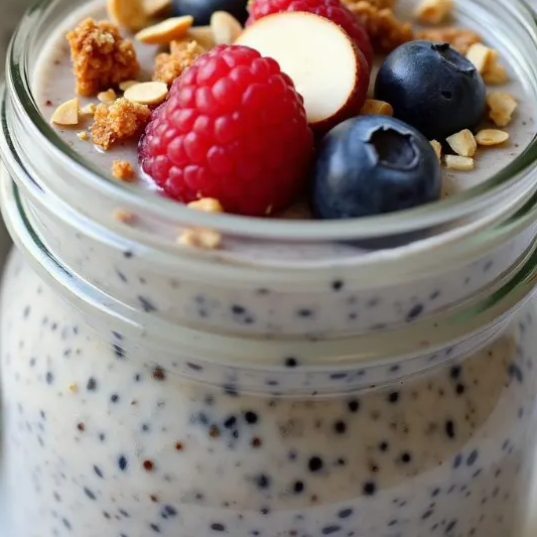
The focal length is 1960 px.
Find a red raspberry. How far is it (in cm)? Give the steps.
Pixel: (230, 135)
Edges: (147, 127), (312, 143)
Span in the image = √((312 - 147)² + (143 - 127)²) = 166 px
True span ≈ 2.0 cm
Distance from the camera = focal length × true span / span in the image = 1960 × 2.0 / 166 = 23.6 cm
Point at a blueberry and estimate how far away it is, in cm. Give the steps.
Pixel: (374, 168)
Edges: (313, 179), (437, 158)
Span in the image = √((437 - 313)² + (179 - 158)²) = 126 px
True span ≈ 1.5 cm
Distance from the camera = focal length × true span / span in the image = 1960 × 1.5 / 126 = 23.3 cm
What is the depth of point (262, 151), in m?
0.24
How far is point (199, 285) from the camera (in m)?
0.24
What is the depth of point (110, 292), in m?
0.25
